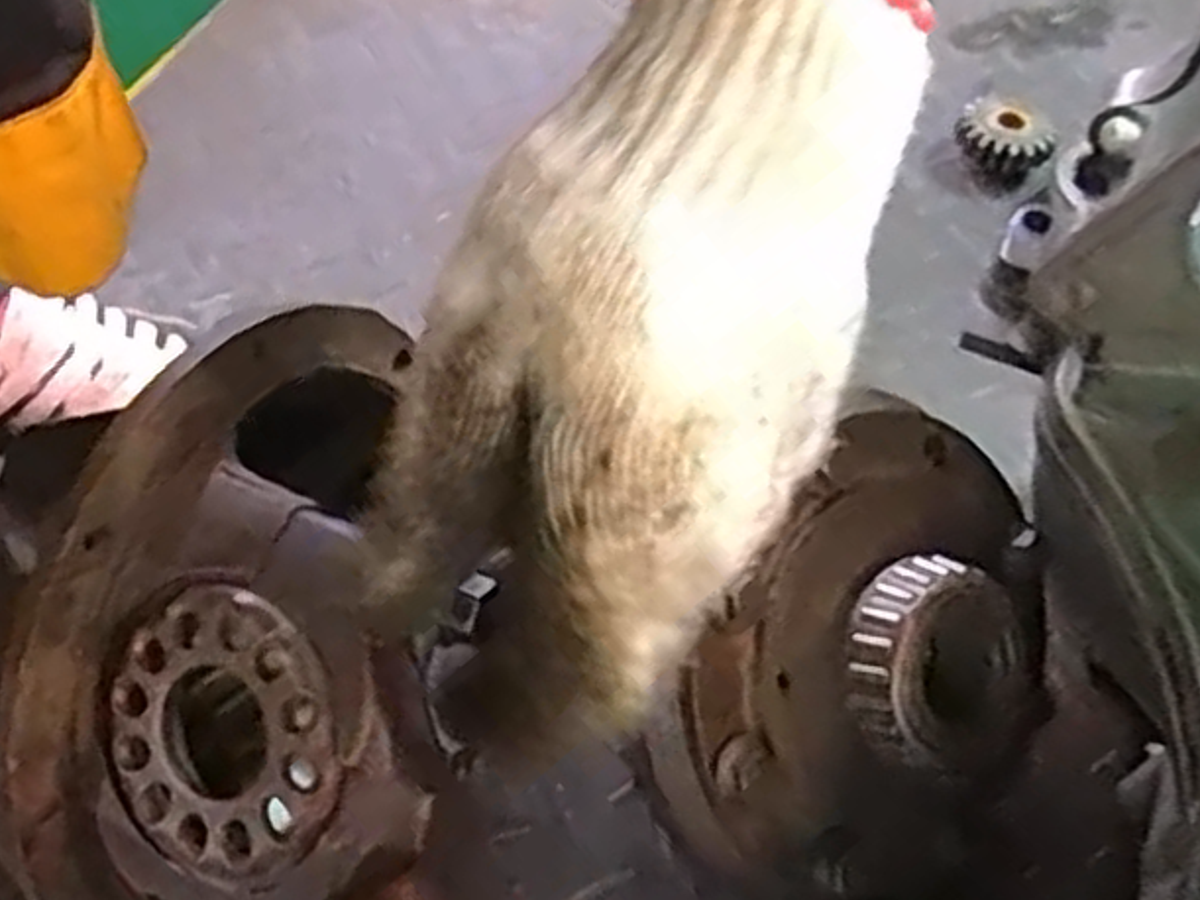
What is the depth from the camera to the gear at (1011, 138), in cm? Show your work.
Opposite edges: (968, 104), (1035, 172)
Physical size across the view ≈ 4.9 cm
Apparent size = √((1035 - 968)² + (172 - 104)²) = 95 px
Focal length ≈ 1250 px
Distance = focal length · physical size / apparent size = 1250 · 4.9 / 95 = 64.5 cm
